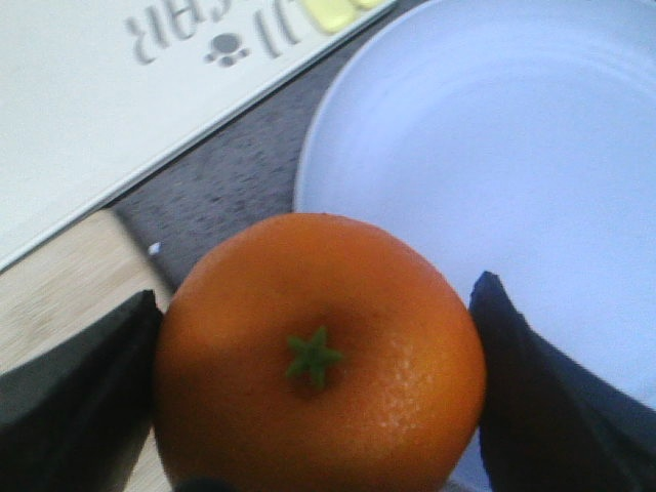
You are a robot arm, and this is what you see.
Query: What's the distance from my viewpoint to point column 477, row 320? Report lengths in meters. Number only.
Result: 0.108
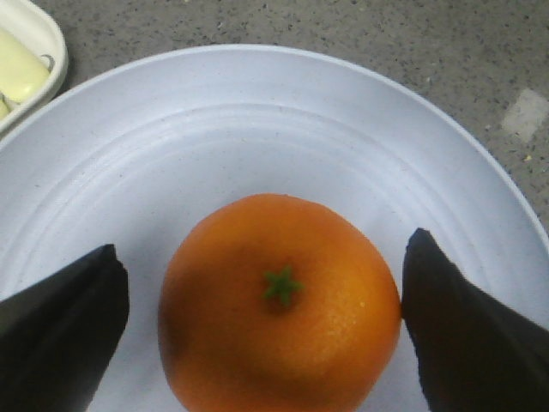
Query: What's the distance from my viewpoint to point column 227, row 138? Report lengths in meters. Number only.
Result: 0.185
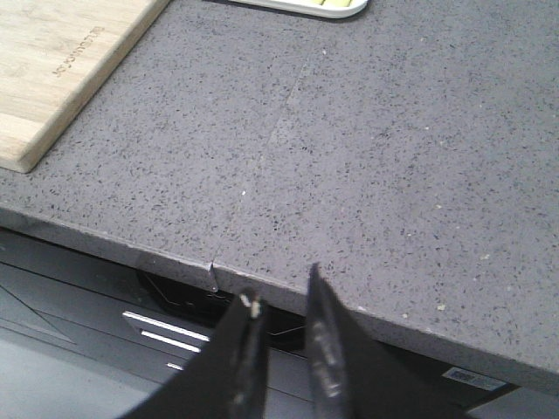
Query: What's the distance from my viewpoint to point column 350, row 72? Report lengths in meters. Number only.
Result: 0.371
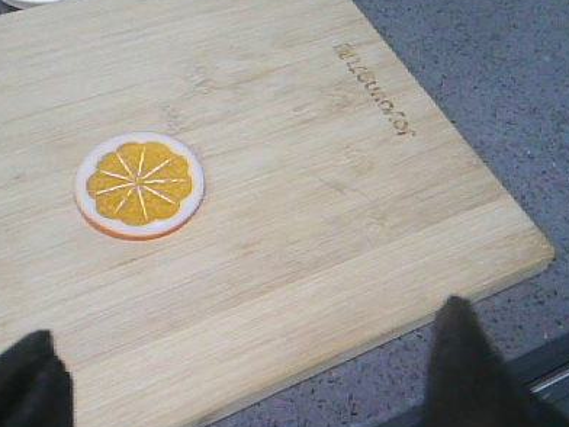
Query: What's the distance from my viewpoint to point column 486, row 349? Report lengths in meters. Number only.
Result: 0.103
